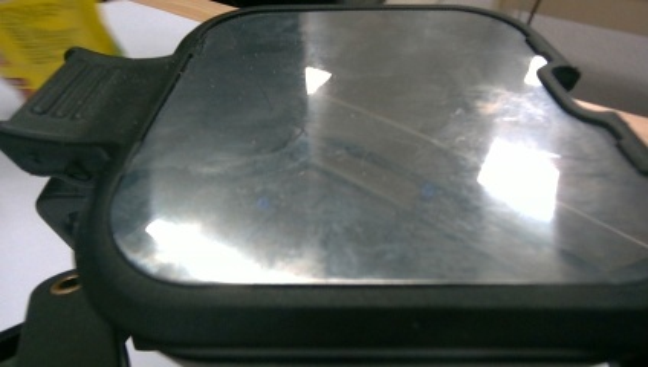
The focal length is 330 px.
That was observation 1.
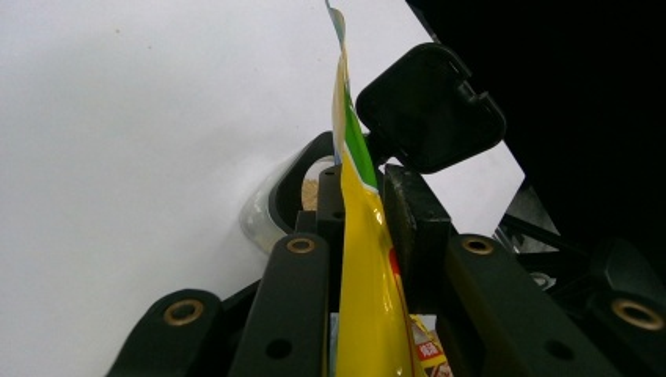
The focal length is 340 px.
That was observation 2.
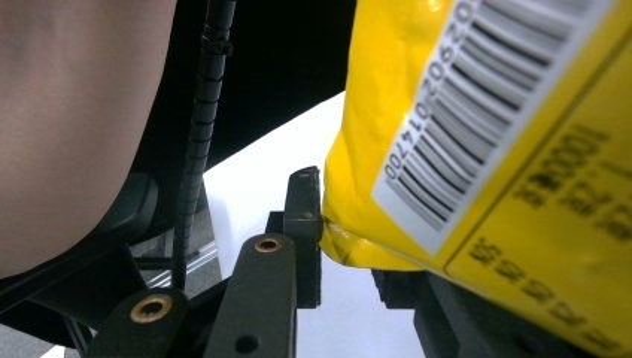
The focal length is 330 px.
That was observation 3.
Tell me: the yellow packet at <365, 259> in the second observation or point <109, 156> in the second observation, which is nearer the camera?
the yellow packet at <365, 259> in the second observation
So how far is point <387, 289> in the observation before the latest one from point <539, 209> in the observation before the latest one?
163.0 cm
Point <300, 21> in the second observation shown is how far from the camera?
32.9 cm
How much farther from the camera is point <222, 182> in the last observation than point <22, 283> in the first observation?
20.6 cm
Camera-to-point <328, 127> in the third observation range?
38.3 cm
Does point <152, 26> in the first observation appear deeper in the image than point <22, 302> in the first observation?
yes
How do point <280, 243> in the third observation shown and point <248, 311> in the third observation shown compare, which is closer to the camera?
point <248, 311> in the third observation shown
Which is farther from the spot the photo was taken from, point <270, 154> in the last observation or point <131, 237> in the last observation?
point <270, 154> in the last observation
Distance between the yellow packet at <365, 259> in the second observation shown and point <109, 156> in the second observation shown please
21.6 cm
